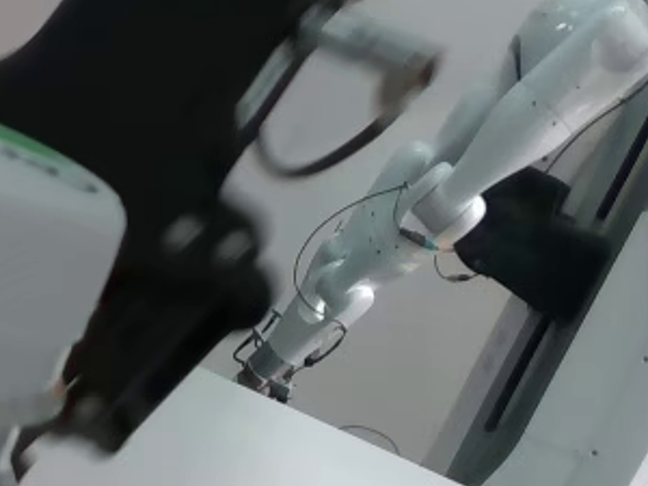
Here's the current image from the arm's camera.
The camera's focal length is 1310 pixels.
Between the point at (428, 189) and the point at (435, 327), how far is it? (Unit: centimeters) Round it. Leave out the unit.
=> 40
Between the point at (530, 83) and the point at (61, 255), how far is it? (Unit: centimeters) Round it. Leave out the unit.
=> 177
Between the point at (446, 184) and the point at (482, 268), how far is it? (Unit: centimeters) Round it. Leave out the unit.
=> 18
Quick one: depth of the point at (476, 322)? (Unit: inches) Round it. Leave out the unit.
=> 86
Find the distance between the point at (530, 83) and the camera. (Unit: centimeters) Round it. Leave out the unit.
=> 184
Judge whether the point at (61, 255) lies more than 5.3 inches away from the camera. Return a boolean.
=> False
